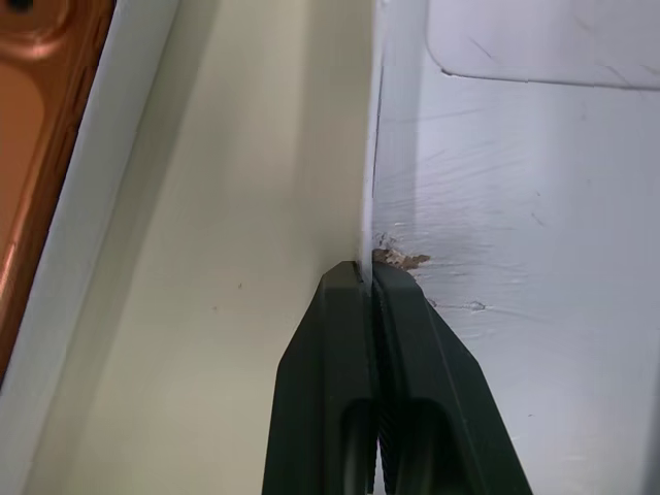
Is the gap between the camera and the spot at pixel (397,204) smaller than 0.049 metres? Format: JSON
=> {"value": false}
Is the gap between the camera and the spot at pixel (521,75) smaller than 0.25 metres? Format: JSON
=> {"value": true}
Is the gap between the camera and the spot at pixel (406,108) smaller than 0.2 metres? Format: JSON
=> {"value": true}
